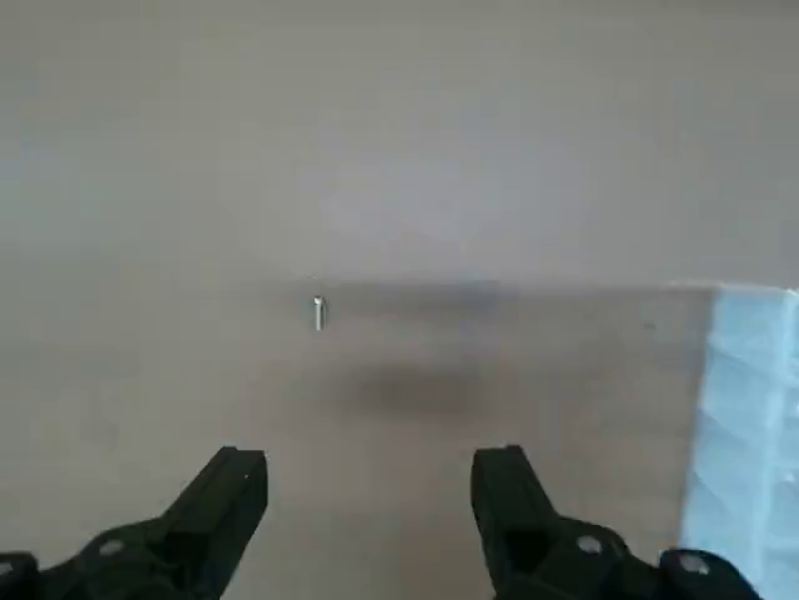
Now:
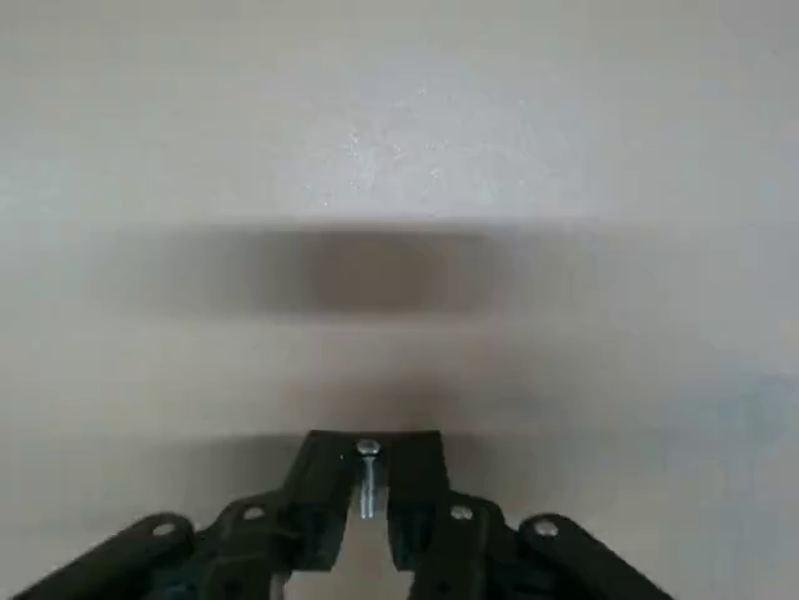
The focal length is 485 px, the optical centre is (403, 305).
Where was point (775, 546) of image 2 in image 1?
[482, 355]
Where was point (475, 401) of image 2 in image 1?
[359, 284]
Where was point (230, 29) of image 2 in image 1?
[275, 137]
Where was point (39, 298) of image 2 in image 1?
[194, 232]
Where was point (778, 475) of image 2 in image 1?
[482, 324]
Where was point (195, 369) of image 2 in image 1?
[251, 264]
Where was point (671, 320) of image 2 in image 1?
[437, 256]
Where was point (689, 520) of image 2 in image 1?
[446, 341]
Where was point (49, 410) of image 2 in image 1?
[193, 277]
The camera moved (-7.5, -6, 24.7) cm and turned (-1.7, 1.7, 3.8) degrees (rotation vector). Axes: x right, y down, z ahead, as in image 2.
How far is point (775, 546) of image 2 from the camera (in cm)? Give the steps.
Same point in image 1: (482, 355)
Lens distortion: small
Corrected for the turn = (482, 355) rotated by (1.7, -1.7, -3.8) degrees = (470, 335)
Parallax in x = 470 - 775 = -305 px
Pixels from centre = 470 - 403 = 67 px
Depth = (focal length · move right - pixels from centre · move ahead) / parallax = (485 · (-7.5) - 67 · 24.7) / (-305) = (-3637.5 - 1654.9) / (-305) = -5292.4 / (-305) = 17.4 cm
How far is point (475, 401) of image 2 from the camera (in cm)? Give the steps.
Same point in image 1: (359, 284)
Lens distortion: small
Corrected for the turn = (359, 284) rotated by (1.7, -1.7, -3.8) degrees = (343, 273)
Parallax in x = 343 - 475 = -132 px
Pixels from centre = 343 - 403 = -60 px
Depth = (focal length · move right - pixels from centre · move ahead) / parallax = (485 · (-7.5) - (-60) · 24.7) / (-132) = (-3637.5 - (-1482)) / (-132) = -2155.5 / (-132) = 16.3 cm
